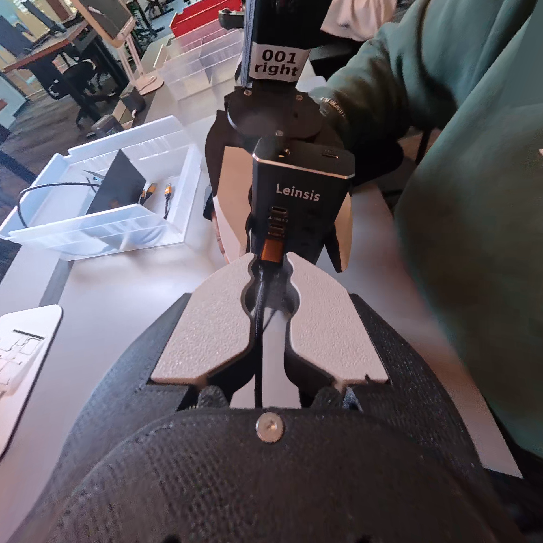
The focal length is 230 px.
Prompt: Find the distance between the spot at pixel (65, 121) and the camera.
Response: Along the camera's viewing axis, the spot at pixel (65, 121) is 335.1 centimetres out.

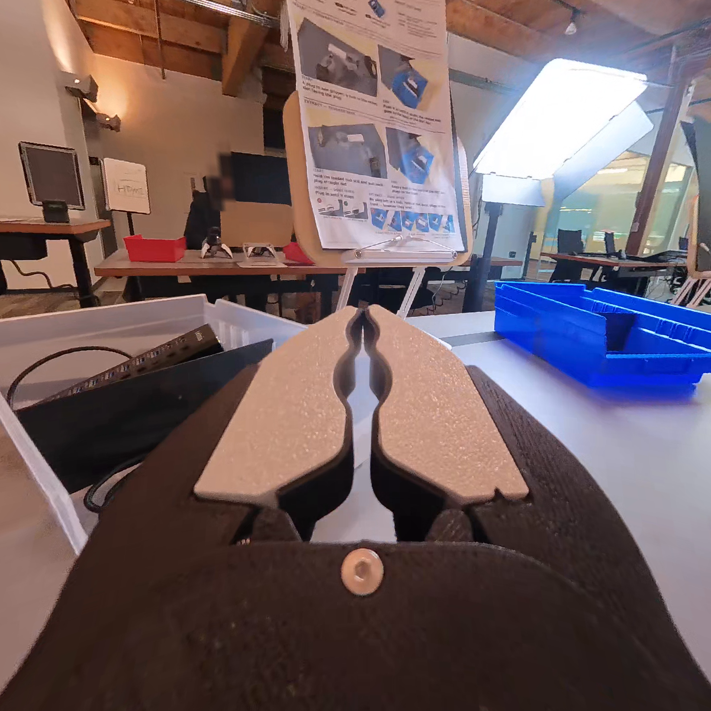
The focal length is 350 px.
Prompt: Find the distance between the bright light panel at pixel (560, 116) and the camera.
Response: Along the camera's viewing axis, the bright light panel at pixel (560, 116) is 65.2 centimetres out.

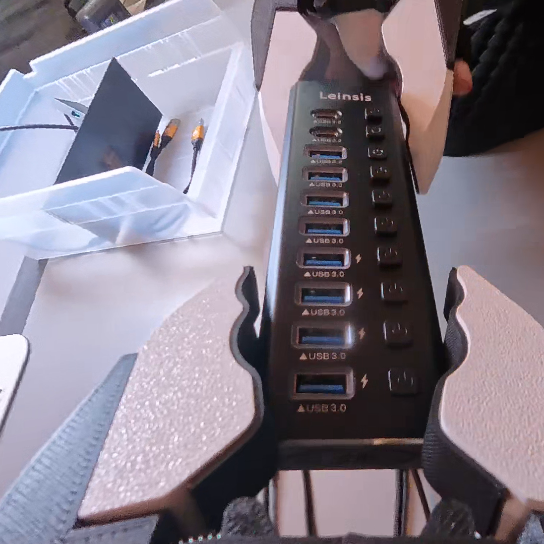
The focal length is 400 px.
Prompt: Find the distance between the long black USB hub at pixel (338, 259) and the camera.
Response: Along the camera's viewing axis, the long black USB hub at pixel (338, 259) is 12.2 centimetres out.

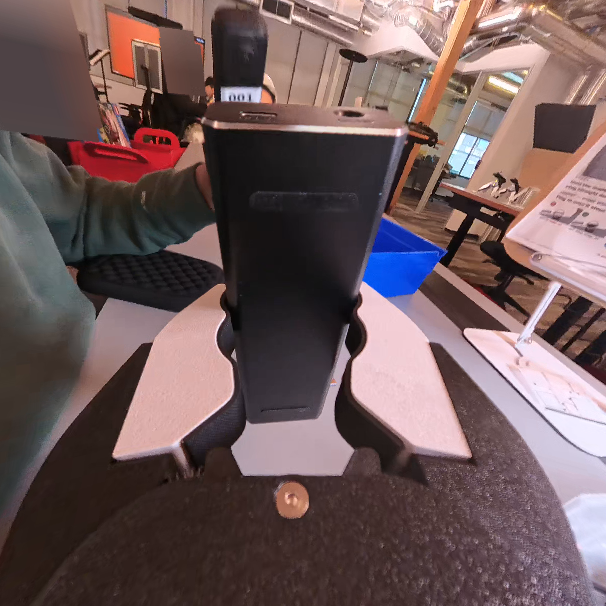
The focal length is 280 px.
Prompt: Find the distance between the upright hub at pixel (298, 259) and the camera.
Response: Along the camera's viewing axis, the upright hub at pixel (298, 259) is 9.3 centimetres out.

